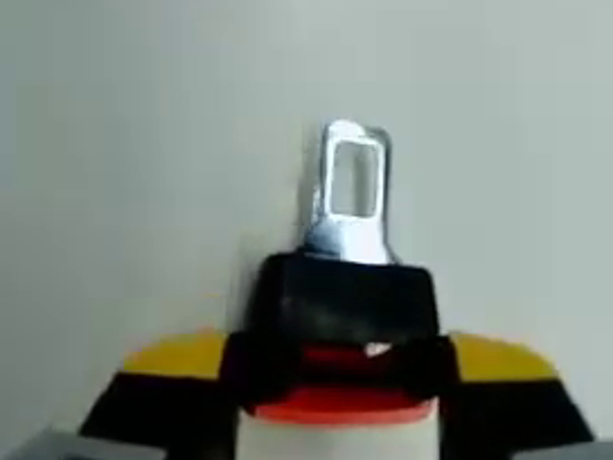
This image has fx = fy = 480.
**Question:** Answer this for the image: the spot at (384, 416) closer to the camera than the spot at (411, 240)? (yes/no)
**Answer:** yes

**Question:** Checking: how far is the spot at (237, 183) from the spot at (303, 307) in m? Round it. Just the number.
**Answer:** 0.05

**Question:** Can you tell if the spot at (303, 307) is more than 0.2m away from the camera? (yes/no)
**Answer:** no

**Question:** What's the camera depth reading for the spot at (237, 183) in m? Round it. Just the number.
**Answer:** 0.15

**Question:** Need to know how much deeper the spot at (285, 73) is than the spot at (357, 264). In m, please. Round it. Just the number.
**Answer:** 0.03

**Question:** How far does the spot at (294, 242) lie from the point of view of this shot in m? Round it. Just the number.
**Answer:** 0.15

